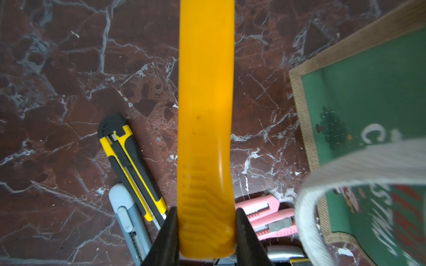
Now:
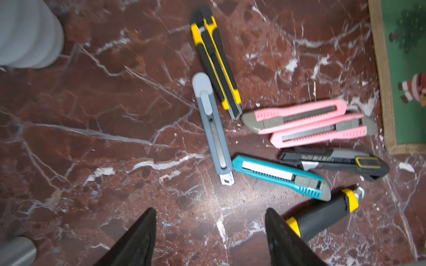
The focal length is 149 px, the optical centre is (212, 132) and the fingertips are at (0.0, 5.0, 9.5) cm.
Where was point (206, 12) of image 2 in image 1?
[115, 124]
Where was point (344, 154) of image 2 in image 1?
[279, 257]
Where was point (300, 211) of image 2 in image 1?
out of view
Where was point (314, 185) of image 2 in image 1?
out of view
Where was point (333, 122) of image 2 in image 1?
[265, 222]
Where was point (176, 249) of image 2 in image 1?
out of view
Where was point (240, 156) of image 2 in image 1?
out of view
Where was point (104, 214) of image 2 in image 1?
out of view
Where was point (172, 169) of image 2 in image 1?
out of view
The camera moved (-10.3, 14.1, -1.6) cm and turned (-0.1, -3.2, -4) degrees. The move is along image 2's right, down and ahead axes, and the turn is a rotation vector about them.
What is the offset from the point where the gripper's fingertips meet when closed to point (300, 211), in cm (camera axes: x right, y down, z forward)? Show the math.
In image 1: out of view, so can't triangulate
Depth ≈ 24.4 cm
Right of the camera ≈ 14.5 cm
Down from the camera ≈ 12.1 cm
From the fingertips = (right, down, depth) - fingertips = (14.5, 12.1, 24.4) - (0.0, 5.0, 9.5) = (14.5, 7.1, 14.9) cm
If I closed now, would that point be between the fingertips? no
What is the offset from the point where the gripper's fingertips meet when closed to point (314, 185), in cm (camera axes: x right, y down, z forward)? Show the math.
In image 1: out of view, so can't triangulate
Depth ≈ 22.7 cm
Right of the camera ≈ 15.6 cm
Down from the camera ≈ 7.6 cm
From the fingertips = (right, down, depth) - fingertips = (15.6, 7.6, 22.7) - (0.0, 5.0, 9.5) = (15.6, 2.6, 13.2) cm
If I closed now, would that point be between the fingertips? no
